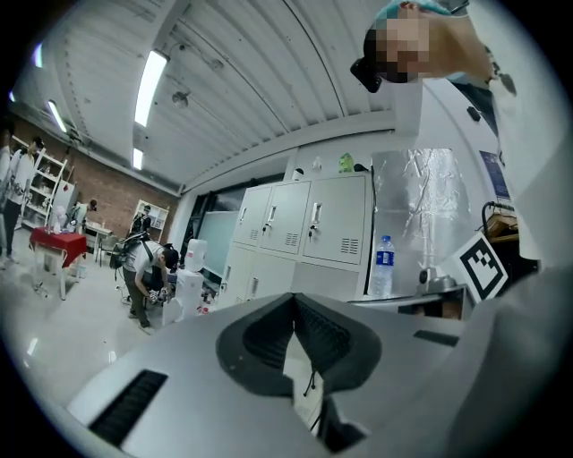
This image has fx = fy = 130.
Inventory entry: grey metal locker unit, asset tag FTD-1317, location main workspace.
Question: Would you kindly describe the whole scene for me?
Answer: This is a wide, fisheye view of a bright indoor workspace with a ribbed white ceiling, strip lights and a glossy floor. Light grey metal lockers stand in the middle, with a bottle and a black-and-white square marker to their right, and a dark gripper is in the foreground. Someone with a blurred face leans in at the top right, while other people, a table with a red cloth and shelves can be seen on the left.

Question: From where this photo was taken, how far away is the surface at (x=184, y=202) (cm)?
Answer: 353.4 centimetres.

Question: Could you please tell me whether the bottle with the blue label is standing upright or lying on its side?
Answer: Standing upright

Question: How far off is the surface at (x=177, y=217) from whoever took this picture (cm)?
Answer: 352.8 centimetres.

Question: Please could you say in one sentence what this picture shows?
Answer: It shows a fisheye view from a gripper in a workshop-like room with grey lockers, a bottle, a black-and-white marker and several people.

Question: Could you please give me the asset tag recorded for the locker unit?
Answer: FTD-1317

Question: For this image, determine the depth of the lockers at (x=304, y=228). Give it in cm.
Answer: 67.0 centimetres.

